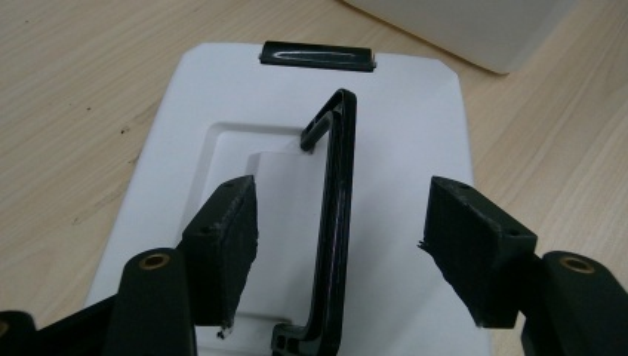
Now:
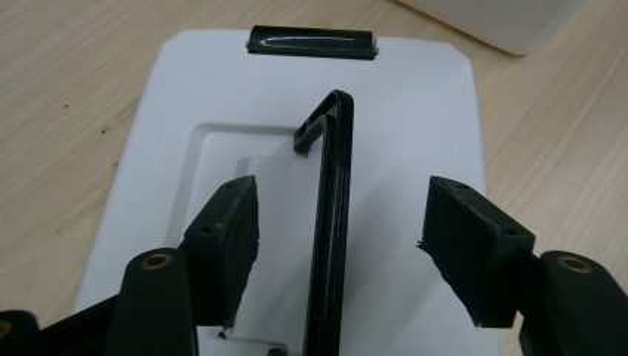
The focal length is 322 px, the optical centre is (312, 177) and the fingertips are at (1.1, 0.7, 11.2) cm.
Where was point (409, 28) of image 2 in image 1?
[404, 49]
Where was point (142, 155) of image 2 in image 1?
[162, 149]
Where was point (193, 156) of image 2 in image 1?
[207, 153]
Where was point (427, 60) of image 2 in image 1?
[420, 73]
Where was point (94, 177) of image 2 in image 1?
[112, 172]
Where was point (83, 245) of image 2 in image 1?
[99, 234]
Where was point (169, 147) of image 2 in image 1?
[186, 143]
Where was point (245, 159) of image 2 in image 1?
[256, 154]
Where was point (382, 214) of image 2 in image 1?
[381, 216]
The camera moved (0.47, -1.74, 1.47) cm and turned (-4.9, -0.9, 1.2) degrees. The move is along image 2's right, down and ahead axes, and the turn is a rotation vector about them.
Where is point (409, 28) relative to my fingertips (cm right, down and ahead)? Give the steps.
Match in image 1: (404, 49)
Lens distortion: small
Corrected for the turn = (404, 49) rotated by (4.9, 0.9, -1.2) degrees = (410, 13)
Disparity in y = 13 − 28 = -15 px
Pixels from centre = 13 − 177 = -164 px
Depth = (focal length × move down − pixels from centre × move ahead) / disparity = (322 × (-1.74) − (-164) × 1.47) / (-15) = (-560.28 − (-241.08)) / (-15) = -319.2 / (-15) = 21.3 cm
Right of the camera = (x − centre x) × depth / focal length = (409 − 312) × 21.3 / 322 = 6.4 cm
Down from the camera = (y − centre y) × depth / focal length = (28 − 177) × 21.3 / 322 = -9.9 cm
Offset = (right, down, depth) − fingertips = (6.4, -9.9, 21.3) − (1.1, 0.7, 11.2) = (5.3, -10.6, 10.1) cm
Between the fingers? no
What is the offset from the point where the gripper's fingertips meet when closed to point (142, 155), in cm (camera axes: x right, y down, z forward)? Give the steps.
Match in image 1: (162, 149)
Lens distortion: small
Corrected for the turn = (162, 149) rotated by (4.9, 0.9, -1.2) degrees = (166, 124)
Disparity in y = 124 − 155 = -31 px
Pixels from centre = 124 − 177 = -53 px
Depth = (focal length × move down − pixels from centre × move ahead) / disparity = (322 × (-1.74) − (-53) × 1.47) / (-31) = (-560.28 − (-77.91)) / (-31) = -482.37 / (-31) = 15.6 cm
Right of the camera = (x − centre x) × depth / focal length = (142 − 312) × 15.6 / 322 = -8.2 cm
Down from the camera = (y − centre y) × depth / focal length = (155 − 177) × 15.6 / 322 = -1.1 cm
Offset = (right, down, depth) − fingertips = (-8.2, -1.1, 15.6) − (1.1, 0.7, 11.2) = (-9.3, -1.8, 4.4) cm
Between the fingers? no
